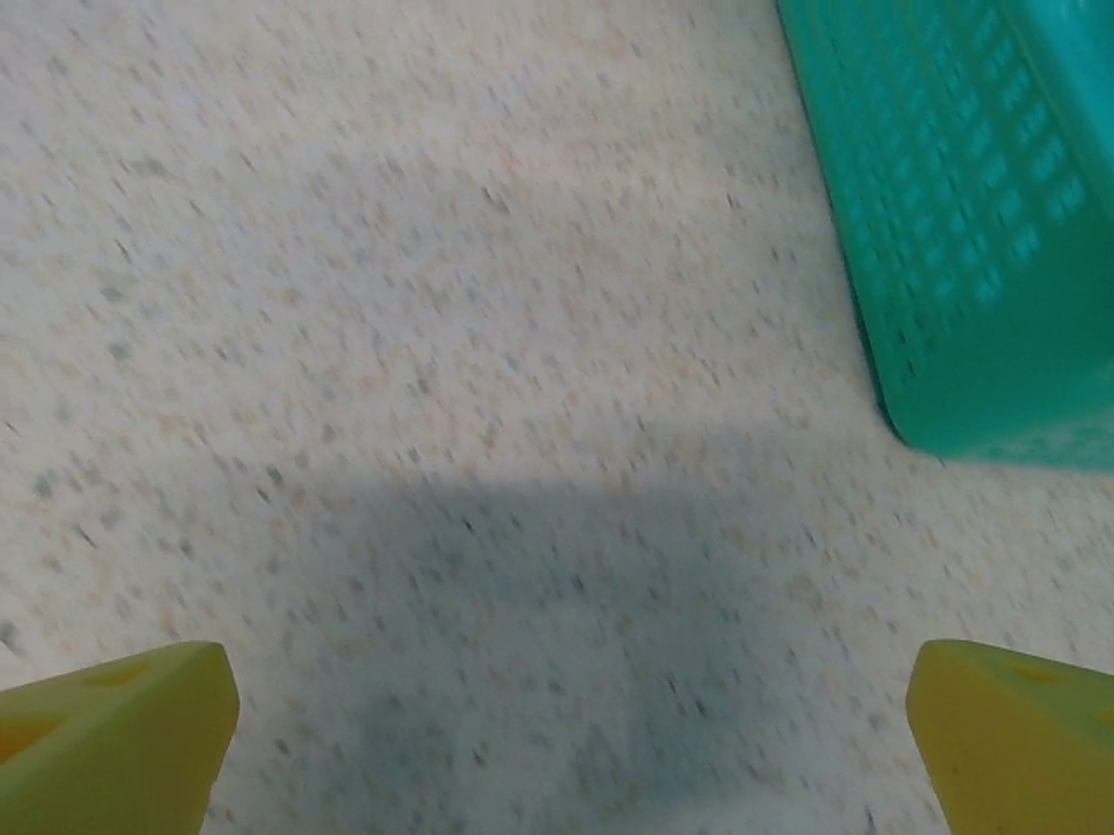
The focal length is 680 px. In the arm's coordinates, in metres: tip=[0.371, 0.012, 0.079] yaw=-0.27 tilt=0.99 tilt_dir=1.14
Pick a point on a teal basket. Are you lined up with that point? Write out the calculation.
Teal basket: at (961, 113)
Spot straight below the gripper: (501, 726)
Error right in the picture ≈ 0.097 m
Error up in the picture ≈ 0.132 m
Picture right, in the arm's axes = (cos(yaw), sin(yaw)) = (cos(-0.27), sin(-0.27)) = (0.964, -0.267)
Picture up, in the arm's axes = (-sin(yaw), cos(yaw)) = (0.267, 0.964)
Move = error right · picture right + error up · picture up = 0.097 · (0.964, -0.267) + 0.132 · (0.267, 0.964) = (0.129, 0.101) m
New position = tip + move = (0.371, 0.012) + (0.129, 0.101) = (0.500, 0.113) m
Length of the move = √(0.129² + 0.101²) = 0.164 m
Lined up (within 0.02 m)? 0.164 ≥ 0.02, so no
